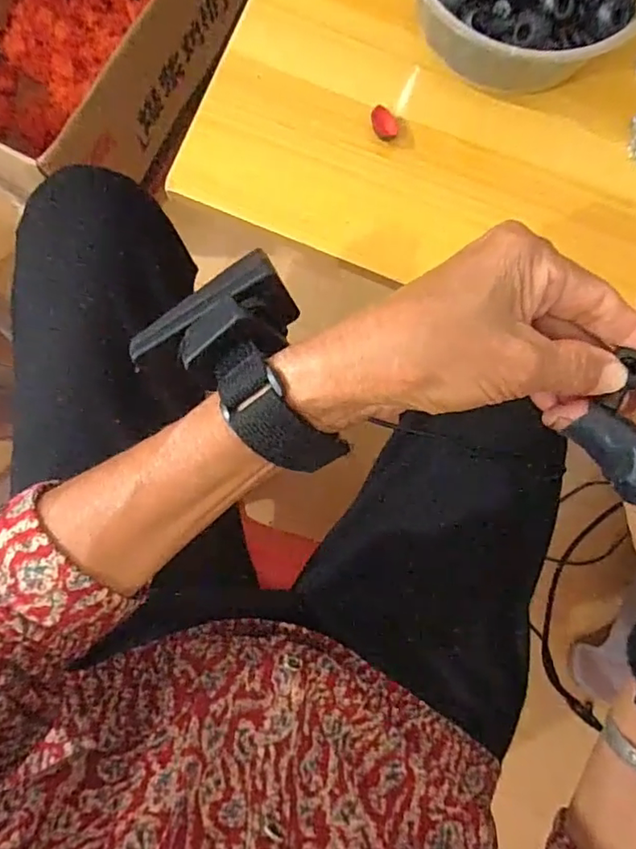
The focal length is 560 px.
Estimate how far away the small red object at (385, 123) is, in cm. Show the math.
Edges: (384, 106), (384, 141)
Physical size ≈ 2.1 cm
Apparent size = 141 - 106 = 35 px
Distance from the camera = focal length * physical size / apparent size = 560 * 2.1 / 35 = 33.6 cm
